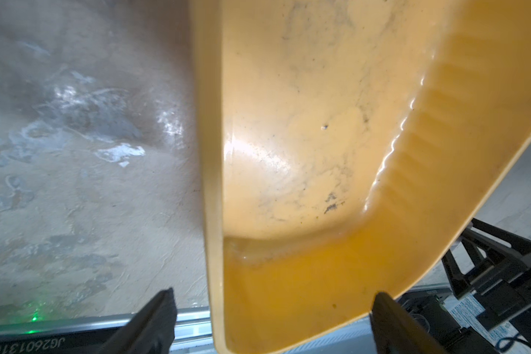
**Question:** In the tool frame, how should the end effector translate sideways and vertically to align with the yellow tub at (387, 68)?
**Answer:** The sideways and vertical offset from the gripper's axis to the yellow tub at (387, 68) is 6.3 cm right and 7.0 cm up.

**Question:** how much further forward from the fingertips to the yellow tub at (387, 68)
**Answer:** About 9.2 cm.

